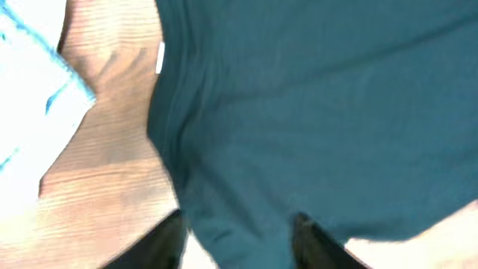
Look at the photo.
Measured left/right from the fingertips, the cloth @ 312,122 sits 90 mm right.
